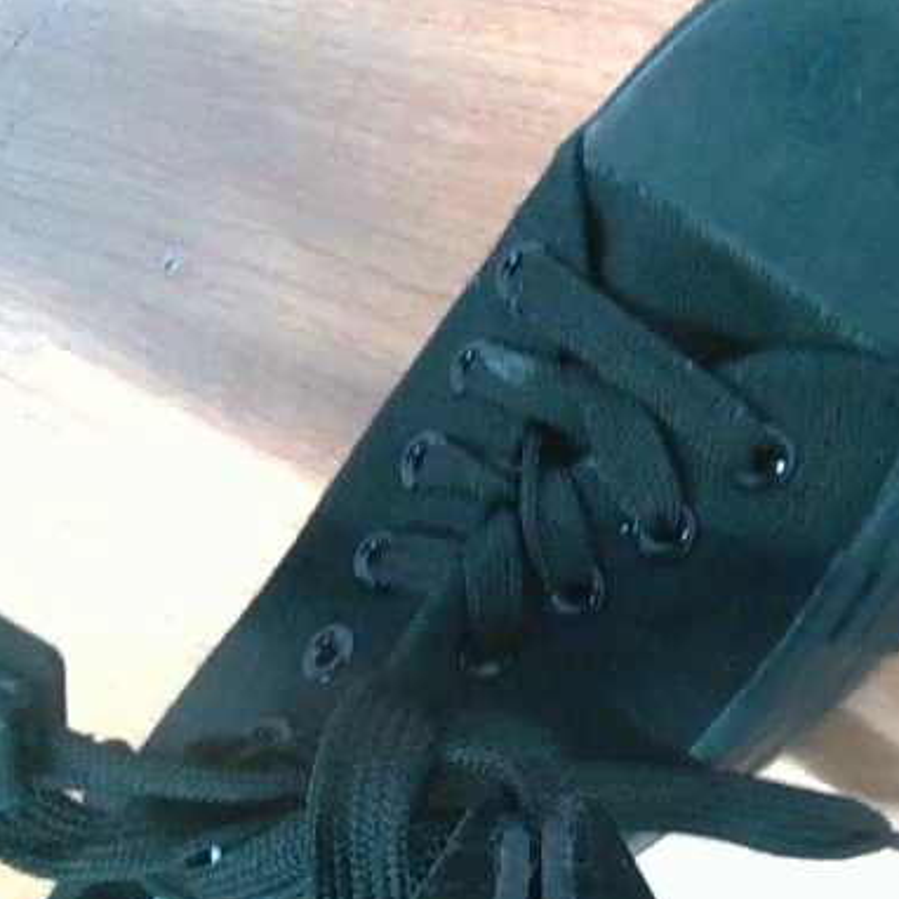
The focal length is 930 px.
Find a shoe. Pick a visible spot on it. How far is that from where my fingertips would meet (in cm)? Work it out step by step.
Where the fingertips would meet: pixel (533, 845), depth ≈ 9.5 cm
Shoe: pixel (688, 460), depth ≈ 12.9 cm
Ahead = object depth - fingertip depth = 12.9 - 9.5 = 3.4 cm
Right of the fingertips ≈ 2.2 cm
Down from the fingertips ≈ -4.2 cm
Straight-line distance = √(ahead² + right² + down²) = √(3.4² + 2.2² + (-4.2)²) = 5.8 cm
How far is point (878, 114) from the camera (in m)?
0.118
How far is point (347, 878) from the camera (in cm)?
10.1
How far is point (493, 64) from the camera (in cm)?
20.0
